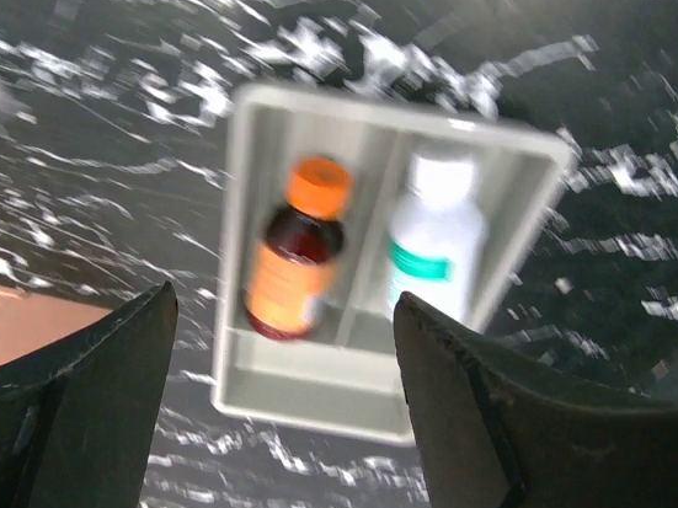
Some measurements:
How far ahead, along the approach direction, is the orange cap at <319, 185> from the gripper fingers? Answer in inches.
3.0

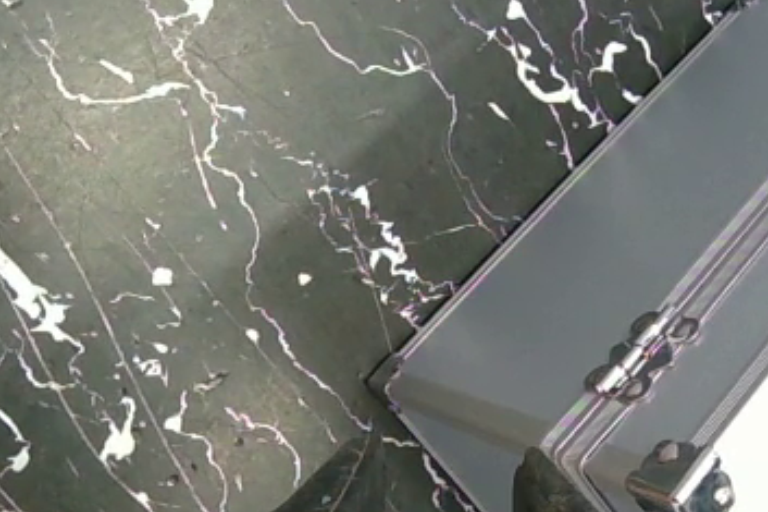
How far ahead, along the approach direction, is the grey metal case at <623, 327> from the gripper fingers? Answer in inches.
3.2

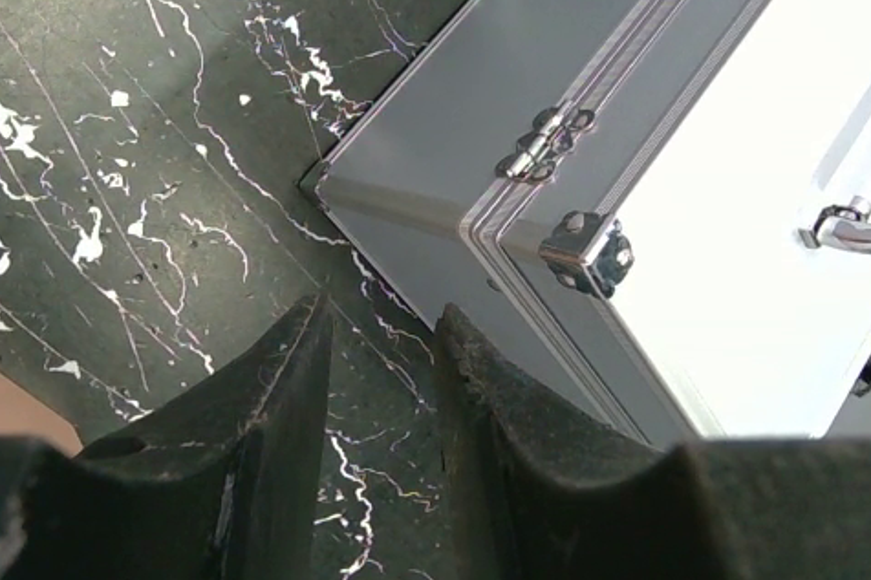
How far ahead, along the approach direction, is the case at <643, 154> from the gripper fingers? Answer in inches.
2.3

